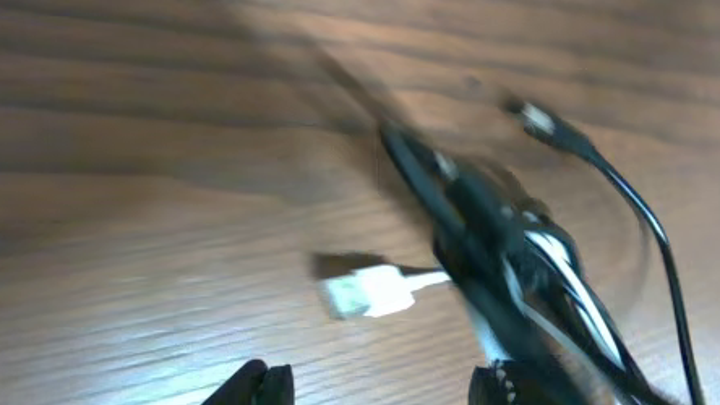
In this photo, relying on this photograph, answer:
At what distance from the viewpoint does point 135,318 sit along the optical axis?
139 millimetres

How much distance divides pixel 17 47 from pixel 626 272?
22.8cm

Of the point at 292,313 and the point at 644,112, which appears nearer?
the point at 292,313

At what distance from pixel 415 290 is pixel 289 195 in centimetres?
5.4

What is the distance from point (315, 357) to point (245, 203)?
0.051 meters

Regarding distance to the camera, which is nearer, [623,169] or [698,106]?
[623,169]

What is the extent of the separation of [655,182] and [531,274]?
8.6 cm

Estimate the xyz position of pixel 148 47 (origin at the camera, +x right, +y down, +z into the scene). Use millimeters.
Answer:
(-55, -40, 140)

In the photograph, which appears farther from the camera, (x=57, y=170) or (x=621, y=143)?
(x=621, y=143)

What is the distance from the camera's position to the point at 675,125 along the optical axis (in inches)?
9.24

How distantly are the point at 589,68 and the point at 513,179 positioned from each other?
61mm

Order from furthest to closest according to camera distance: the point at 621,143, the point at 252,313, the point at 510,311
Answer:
the point at 621,143, the point at 510,311, the point at 252,313

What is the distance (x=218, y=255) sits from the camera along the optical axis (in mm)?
148

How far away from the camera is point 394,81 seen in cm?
17.2

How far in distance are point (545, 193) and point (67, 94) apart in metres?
0.161

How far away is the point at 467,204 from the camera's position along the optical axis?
182mm

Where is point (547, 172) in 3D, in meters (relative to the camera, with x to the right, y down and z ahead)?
(0.073, -0.012, 0.201)

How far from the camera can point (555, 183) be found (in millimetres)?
202

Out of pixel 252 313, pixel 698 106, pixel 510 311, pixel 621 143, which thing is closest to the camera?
pixel 252 313

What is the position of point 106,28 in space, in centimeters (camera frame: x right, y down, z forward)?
(-6.4, -4.4, 13.6)

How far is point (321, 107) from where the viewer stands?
0.161m

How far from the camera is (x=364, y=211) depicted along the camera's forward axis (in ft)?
0.549

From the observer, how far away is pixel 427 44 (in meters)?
0.177
